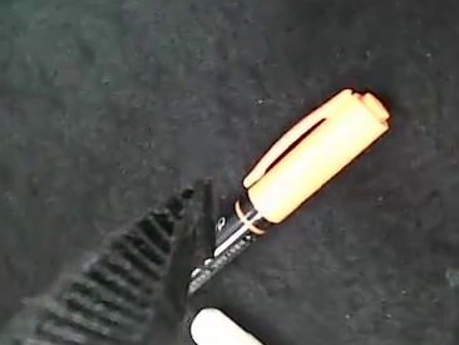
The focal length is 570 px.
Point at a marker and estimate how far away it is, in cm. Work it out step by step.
Pixel: (345, 126)
Opposite edges: (256, 164), (295, 209)
Size in the image = √((295 − 256)² + (209 − 164)²) = 60 px
True size ≈ 1.6 cm
Distance = focal length × true size ÷ size in the image = 570 × 1.6 ÷ 60 = 15.2 cm
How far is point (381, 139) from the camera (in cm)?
15.1
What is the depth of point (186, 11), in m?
0.15
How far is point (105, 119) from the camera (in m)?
0.17
